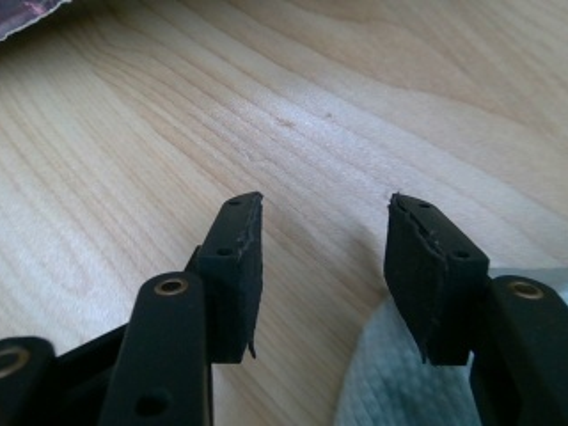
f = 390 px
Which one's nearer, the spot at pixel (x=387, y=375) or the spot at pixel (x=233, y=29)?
The spot at pixel (x=387, y=375).

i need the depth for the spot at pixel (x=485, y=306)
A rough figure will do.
7 cm.

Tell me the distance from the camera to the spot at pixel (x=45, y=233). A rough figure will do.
11 cm.

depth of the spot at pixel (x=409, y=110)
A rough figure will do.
13 cm.

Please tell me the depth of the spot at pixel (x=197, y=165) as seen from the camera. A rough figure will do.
12 cm.

